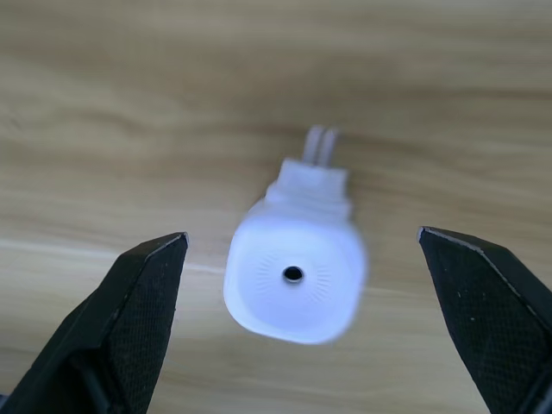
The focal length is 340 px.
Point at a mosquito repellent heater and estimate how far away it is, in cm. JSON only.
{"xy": [297, 266], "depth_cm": 12.2}
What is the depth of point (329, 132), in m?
0.148
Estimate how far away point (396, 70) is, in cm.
14.6
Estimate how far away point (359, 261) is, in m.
0.124
